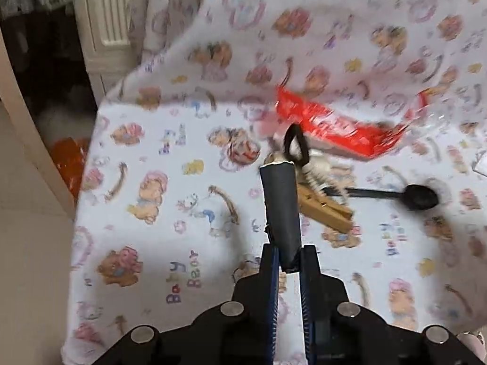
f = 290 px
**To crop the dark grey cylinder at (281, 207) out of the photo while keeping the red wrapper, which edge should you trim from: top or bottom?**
bottom

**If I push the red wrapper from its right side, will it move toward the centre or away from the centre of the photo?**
toward the centre

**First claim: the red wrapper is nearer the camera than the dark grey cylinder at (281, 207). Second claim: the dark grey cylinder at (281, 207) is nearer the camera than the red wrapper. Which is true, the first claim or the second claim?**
the second claim

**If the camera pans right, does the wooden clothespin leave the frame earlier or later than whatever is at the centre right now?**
later

